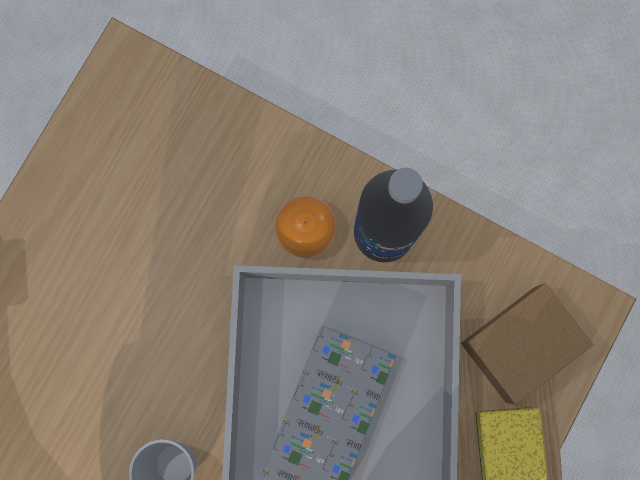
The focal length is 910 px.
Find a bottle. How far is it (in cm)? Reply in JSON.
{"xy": [392, 214], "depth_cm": 89.4}
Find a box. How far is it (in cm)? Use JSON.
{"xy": [329, 410], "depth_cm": 105.7}
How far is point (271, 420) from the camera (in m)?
1.093
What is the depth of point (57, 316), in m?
1.114
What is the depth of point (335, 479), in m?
1.046
